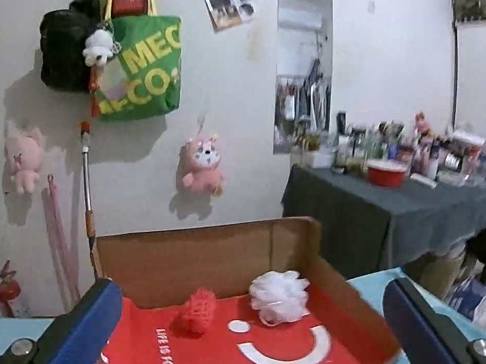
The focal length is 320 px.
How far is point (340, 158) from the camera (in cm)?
136.9
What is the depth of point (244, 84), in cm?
129.1
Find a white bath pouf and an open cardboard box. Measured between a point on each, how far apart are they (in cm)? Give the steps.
White bath pouf: at (280, 297), depth ≈ 45.0 cm
Open cardboard box: at (200, 261), depth ≈ 48.3 cm
Difference in the image plane ≈ 13.2 cm
Depth difference = 48.3 - 45.0 = 3.3 cm
Straight-line distance = √(difference in the image plane² + depth difference²) = √(13.2² + 3.3²) = 13.6 cm
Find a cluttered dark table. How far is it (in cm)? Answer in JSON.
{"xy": [380, 204], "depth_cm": 92.9}
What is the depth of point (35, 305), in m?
1.216
